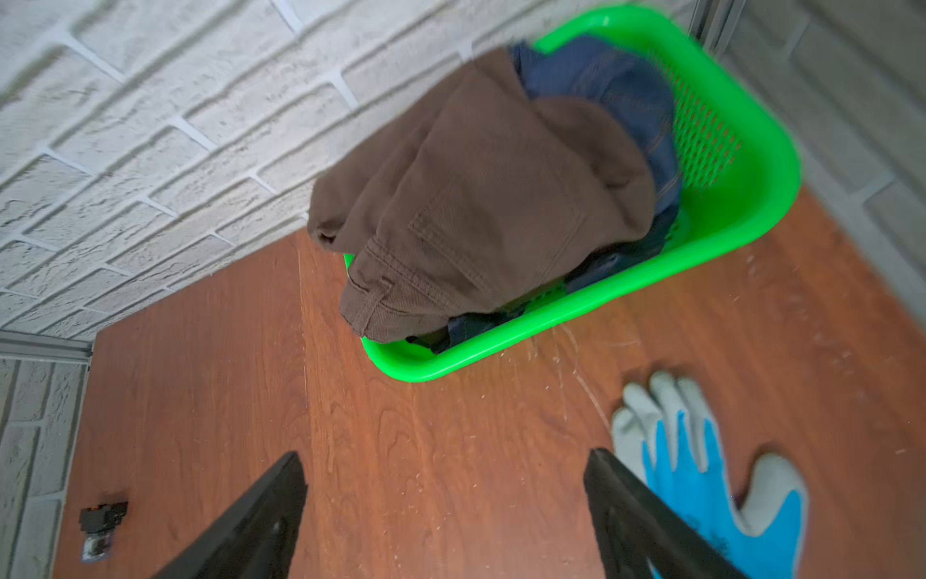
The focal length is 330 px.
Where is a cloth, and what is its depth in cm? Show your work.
Pixel: (470, 203)
Opposite edges: (348, 252), (615, 120)
Apparent size = √((615 - 348)² + (252 - 120)²) = 298 px
True size ≈ 25.8 cm
Distance = focal length × true size / apparent size = 330 × 25.8 / 298 = 28.6 cm
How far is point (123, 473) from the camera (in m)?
0.533
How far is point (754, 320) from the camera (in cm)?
29.1
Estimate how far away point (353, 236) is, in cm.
30.4
